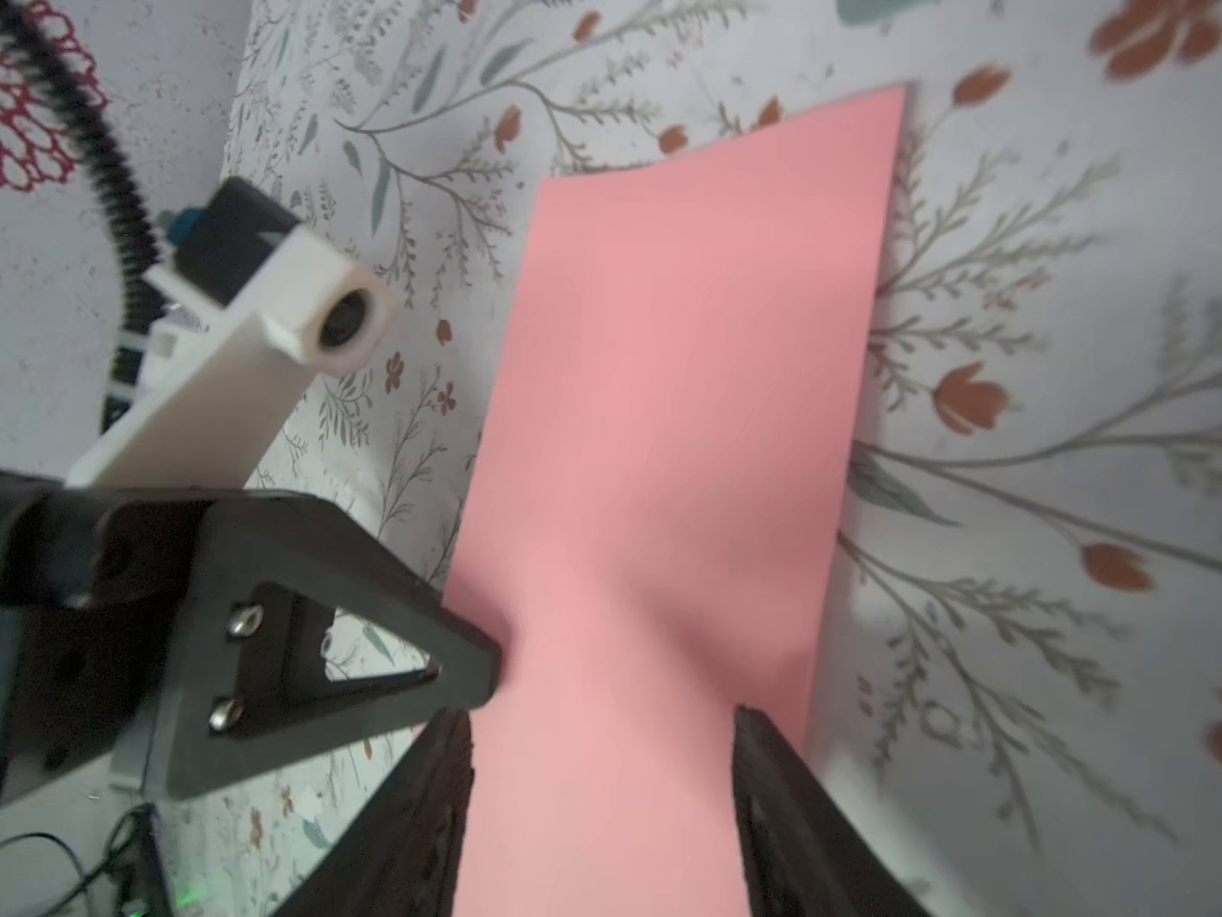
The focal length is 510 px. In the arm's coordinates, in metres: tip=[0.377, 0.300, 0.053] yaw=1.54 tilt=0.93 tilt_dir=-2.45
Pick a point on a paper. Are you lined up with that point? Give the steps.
Paper: pixel (683, 398)
Where the gripper would land if it went straight down: (677, 704)
Error right in the picture ≈ 0.002 m
Error up in the picture ≈ 0.066 m
Picture right, in the arm's axes = (cos(yaw), sin(yaw)) = (cos(1.54), sin(1.54)) = (0.031, 1.000)
Picture up, in the arm's axes = (-sin(yaw), cos(yaw)) = (-1.000, 0.031)
Move = error right * picture right + error up * picture up = 0.002 * (0.031, 1.000) + 0.066 * (-1.000, 0.031) = (-0.066, 0.004) m
Goal = tip + move = (0.377, 0.300) + (-0.066, 0.004) = (0.311, 0.304) m
Distance to move = sqrt((-0.066)^2 + 0.004^2) = 0.066 m
Lined up (within 0.02 m)? 0.066 >= 0.02, so no
